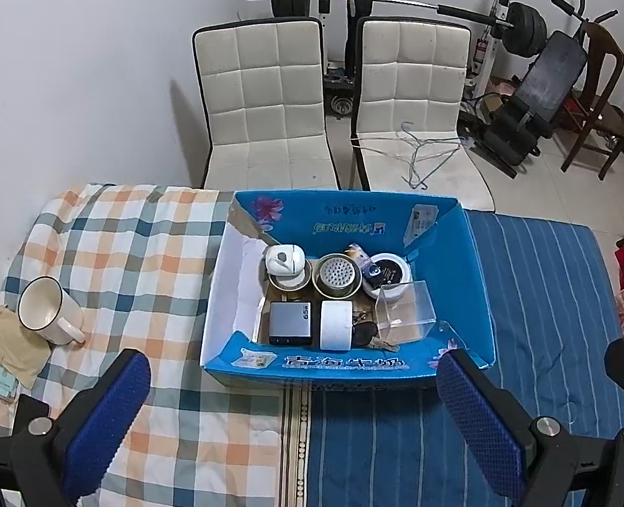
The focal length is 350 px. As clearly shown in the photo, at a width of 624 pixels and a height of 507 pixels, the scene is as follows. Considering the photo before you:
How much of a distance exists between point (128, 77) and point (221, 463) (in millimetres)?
948

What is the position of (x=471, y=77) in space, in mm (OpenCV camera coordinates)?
(1037, -1116, 1894)

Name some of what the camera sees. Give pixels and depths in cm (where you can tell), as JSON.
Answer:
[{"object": "orange-and-teal checked blanket", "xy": [151, 260], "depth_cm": 54.6}, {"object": "white cylindrical roll", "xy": [336, 324], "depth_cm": 43.3}, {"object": "small white rounded gadget", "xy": [284, 260], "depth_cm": 49.5}, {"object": "open blue cardboard box", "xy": [346, 363]}, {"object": "round white-rimmed black tin", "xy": [385, 273], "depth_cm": 50.7}, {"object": "grey rectangular charger block", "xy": [290, 322], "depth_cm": 46.4}]

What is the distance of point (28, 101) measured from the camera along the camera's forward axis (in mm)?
454

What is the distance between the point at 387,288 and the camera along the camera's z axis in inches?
18.67

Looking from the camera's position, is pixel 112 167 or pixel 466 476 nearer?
pixel 466 476

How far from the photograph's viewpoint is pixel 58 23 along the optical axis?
460 millimetres

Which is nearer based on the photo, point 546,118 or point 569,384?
point 569,384

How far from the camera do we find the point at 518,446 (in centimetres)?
6.4

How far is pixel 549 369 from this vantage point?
469mm

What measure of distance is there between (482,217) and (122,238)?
67.1 cm

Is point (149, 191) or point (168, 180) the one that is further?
point (168, 180)

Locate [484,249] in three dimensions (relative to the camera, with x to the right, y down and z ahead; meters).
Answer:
(0.317, -0.007, 0.592)

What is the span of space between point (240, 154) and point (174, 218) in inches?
24.71

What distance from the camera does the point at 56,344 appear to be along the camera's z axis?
46.0cm

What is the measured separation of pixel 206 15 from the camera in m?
1.241

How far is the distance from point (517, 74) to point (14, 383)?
111.21 inches

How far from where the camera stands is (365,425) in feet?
1.403
